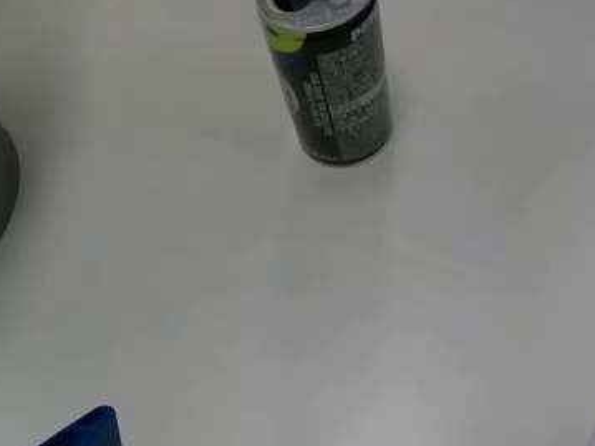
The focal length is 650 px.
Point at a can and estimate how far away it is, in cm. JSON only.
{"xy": [319, 19], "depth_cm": 26.2}
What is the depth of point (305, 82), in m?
0.288
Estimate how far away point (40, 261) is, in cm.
34.7
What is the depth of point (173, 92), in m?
0.388
